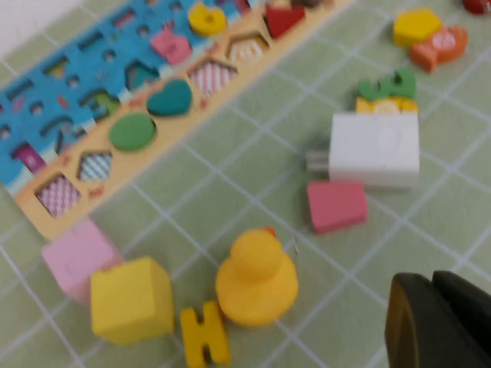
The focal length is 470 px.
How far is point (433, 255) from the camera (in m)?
0.278
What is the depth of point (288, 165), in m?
0.337
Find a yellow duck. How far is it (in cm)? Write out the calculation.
Pixel: (256, 279)
Edges: (231, 246), (277, 317)
Size in pixels = sqrt((277 - 231)^2 + (317 - 246)^2) = 85 px
Actual size: about 4.7 cm
Distance = focal length * actual size / size in pixels = 470 * 4.7 / 85 = 26.0 cm
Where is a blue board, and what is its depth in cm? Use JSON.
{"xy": [51, 107], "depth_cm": 42.1}
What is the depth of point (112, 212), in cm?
34.4
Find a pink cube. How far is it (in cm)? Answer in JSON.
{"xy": [82, 252], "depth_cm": 28.2}
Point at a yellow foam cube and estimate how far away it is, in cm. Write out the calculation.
Pixel: (132, 306)
Edges: (91, 311), (171, 291)
Size in pixels = sqrt((171 - 91)^2 + (311 - 291)^2) = 82 px
Actual size: about 4.8 cm
Distance = focal length * actual size / size in pixels = 470 * 4.8 / 82 = 27.5 cm
